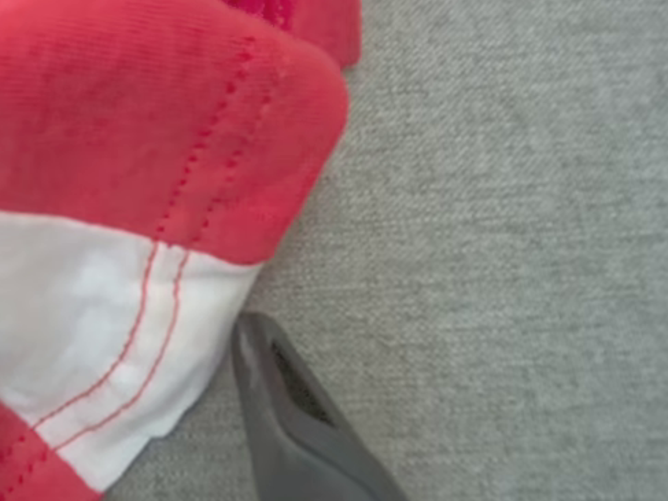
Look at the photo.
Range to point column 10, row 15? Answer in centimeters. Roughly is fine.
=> 7 centimeters, roughly.
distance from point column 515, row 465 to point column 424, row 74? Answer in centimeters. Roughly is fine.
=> They're about 7 centimeters apart.
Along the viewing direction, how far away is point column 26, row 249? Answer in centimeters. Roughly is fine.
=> Maybe 8 centimeters.
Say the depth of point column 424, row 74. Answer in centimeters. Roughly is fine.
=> The depth is 13 centimeters.
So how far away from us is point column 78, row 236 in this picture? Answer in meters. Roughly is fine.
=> Depth: 0.09 meters.
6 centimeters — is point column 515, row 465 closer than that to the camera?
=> no
